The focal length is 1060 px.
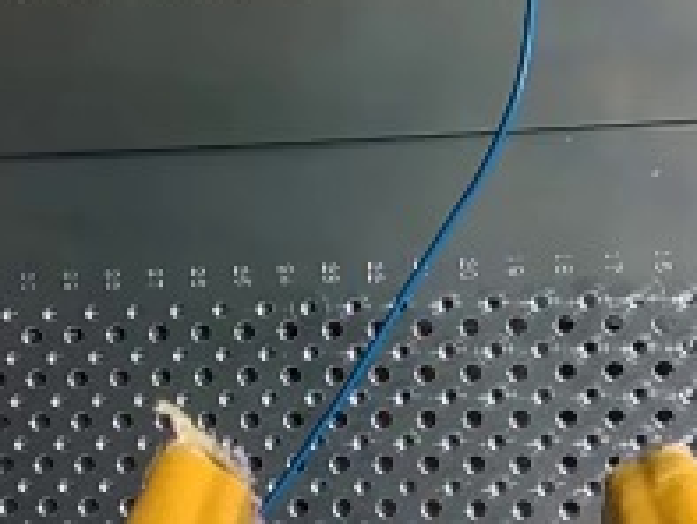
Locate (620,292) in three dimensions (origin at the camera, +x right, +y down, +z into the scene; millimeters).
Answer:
(112, 12, 431)

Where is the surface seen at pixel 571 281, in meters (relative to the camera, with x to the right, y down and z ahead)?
(0.092, 0.008, 0.436)

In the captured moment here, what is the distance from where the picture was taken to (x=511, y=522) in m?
0.450

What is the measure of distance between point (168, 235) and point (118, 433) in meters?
0.094

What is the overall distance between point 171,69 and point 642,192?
20.5 cm

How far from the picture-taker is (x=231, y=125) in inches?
18.22

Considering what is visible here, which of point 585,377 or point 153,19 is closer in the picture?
point 585,377

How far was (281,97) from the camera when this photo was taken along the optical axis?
45.7 cm

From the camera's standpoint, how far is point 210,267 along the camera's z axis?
471 mm

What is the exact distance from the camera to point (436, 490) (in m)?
0.456

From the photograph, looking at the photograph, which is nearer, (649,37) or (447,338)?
(649,37)

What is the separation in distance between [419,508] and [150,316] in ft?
0.479

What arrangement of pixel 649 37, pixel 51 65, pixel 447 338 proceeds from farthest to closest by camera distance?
1. pixel 51 65
2. pixel 447 338
3. pixel 649 37

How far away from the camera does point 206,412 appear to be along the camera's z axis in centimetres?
47.7

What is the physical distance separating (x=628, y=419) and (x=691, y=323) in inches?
1.87

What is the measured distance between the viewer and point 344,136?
452mm

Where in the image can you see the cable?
[493,146]

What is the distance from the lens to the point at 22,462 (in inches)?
19.66
